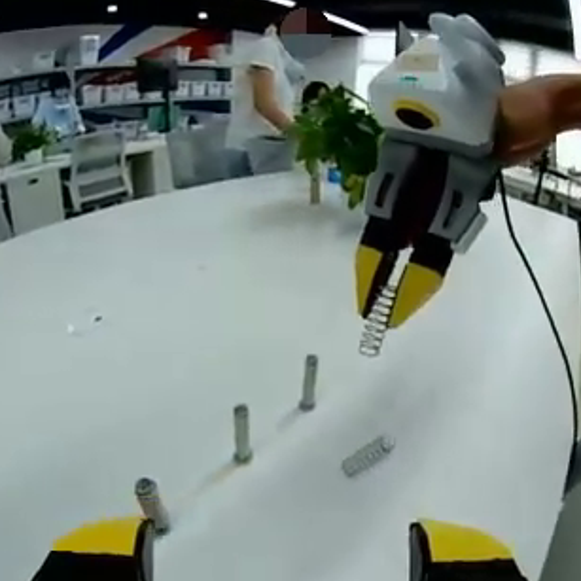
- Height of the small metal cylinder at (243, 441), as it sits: 54 millimetres
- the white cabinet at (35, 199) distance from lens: 2267 millimetres
